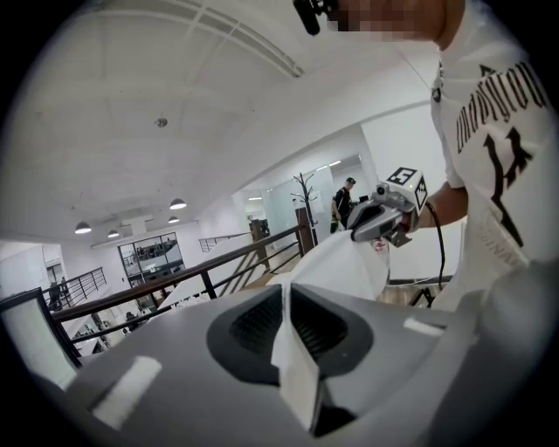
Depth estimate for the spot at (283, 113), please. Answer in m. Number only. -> 1.82
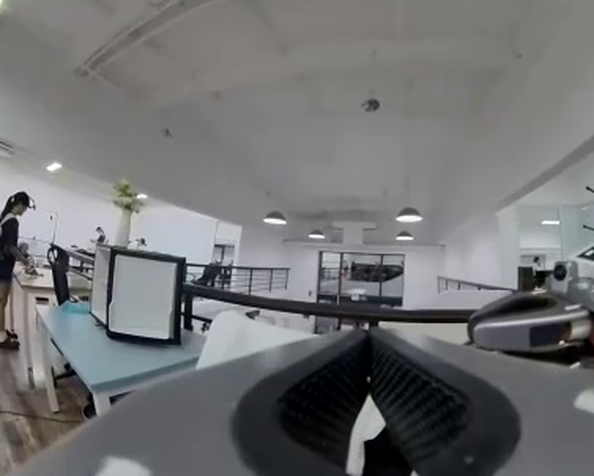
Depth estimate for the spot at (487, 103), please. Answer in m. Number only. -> 2.30
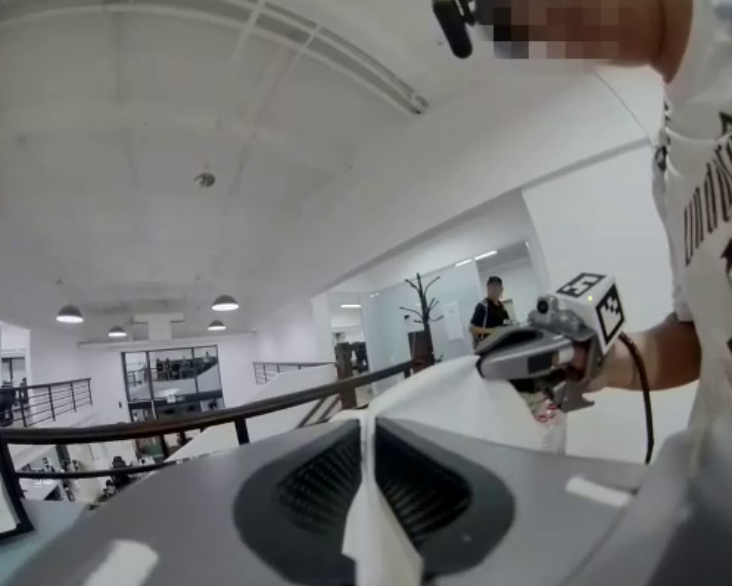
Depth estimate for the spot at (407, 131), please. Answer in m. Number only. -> 2.07
